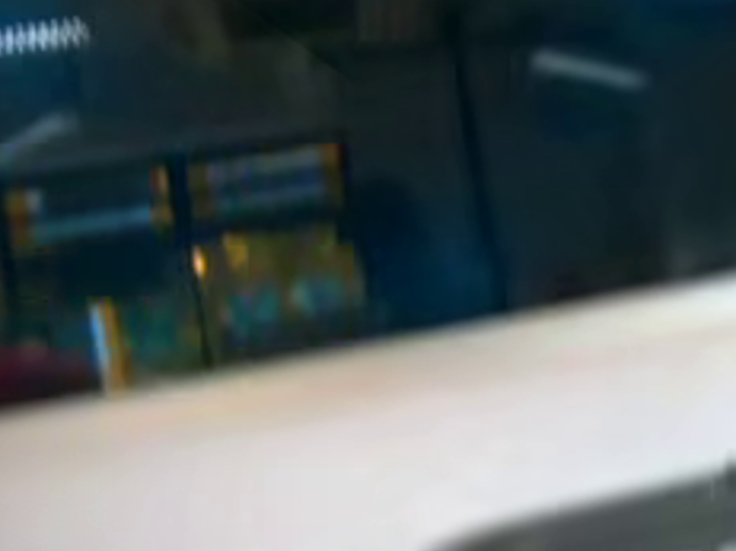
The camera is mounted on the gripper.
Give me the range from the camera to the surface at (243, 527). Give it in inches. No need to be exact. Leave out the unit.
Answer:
26
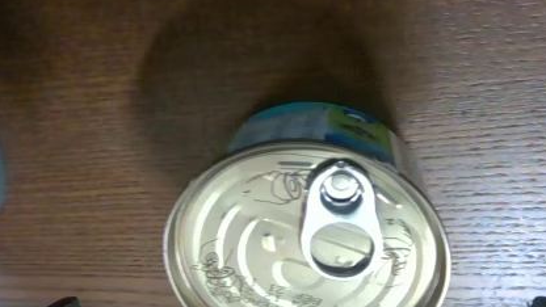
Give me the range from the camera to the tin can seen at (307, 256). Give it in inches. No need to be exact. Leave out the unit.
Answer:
4
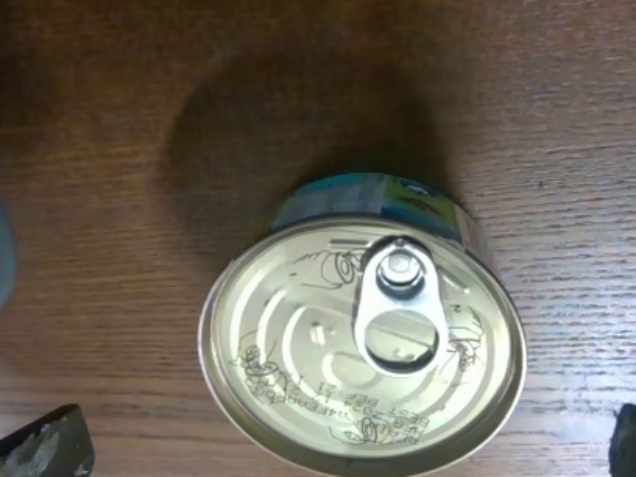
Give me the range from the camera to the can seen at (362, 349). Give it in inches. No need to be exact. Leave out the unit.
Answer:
5
